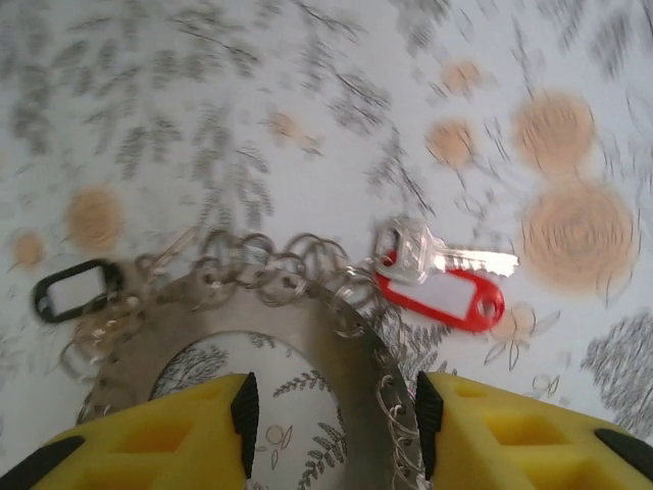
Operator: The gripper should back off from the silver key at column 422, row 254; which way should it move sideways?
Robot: Left.
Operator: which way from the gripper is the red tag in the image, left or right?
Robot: Right.
